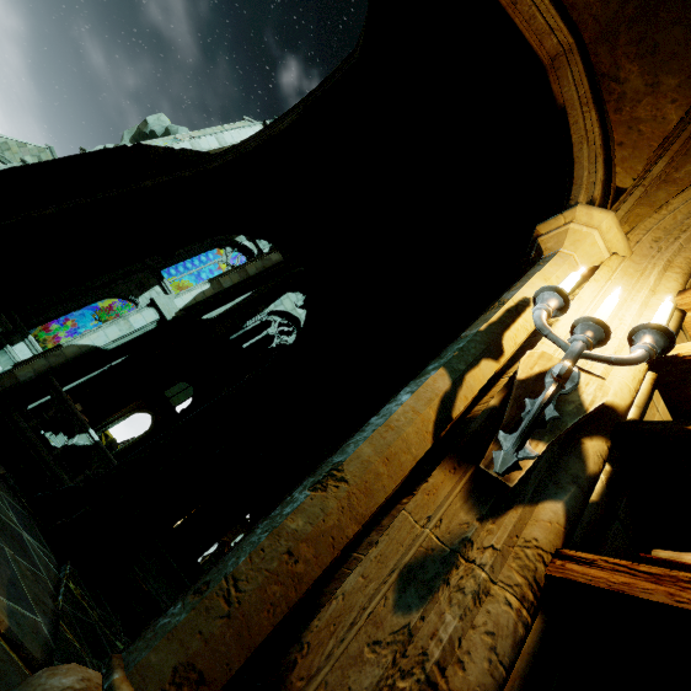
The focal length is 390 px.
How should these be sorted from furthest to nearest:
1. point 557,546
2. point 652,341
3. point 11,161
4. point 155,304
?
point 11,161 → point 155,304 → point 652,341 → point 557,546

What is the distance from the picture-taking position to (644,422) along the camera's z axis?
4.23 feet

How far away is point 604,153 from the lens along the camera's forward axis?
2839 millimetres

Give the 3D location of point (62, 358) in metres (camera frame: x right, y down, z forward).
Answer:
(-8.60, 0.42, 11.86)

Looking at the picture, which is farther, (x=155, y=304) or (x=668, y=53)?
(x=155, y=304)

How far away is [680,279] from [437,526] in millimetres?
2000

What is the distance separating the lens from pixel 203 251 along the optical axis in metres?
21.8

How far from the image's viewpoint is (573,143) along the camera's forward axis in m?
2.97

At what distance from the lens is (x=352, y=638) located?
0.85m

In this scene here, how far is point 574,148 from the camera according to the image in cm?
295

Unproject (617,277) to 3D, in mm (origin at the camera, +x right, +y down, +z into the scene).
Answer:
(1422, -351, 2079)

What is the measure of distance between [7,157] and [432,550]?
102ft

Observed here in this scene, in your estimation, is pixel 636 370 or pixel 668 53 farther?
pixel 668 53

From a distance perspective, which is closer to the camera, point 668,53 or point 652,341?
point 652,341

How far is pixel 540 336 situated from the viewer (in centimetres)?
177

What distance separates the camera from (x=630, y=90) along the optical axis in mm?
3235

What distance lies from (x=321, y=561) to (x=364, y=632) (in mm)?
191

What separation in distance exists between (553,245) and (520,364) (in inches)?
46.6

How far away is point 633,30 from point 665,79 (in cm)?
49

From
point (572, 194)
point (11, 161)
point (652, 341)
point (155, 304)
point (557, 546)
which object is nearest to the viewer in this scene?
point (557, 546)

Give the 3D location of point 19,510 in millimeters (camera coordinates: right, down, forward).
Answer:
(-2948, 1500, 3482)

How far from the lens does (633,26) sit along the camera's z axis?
3.28 m

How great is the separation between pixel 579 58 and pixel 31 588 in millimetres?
5029
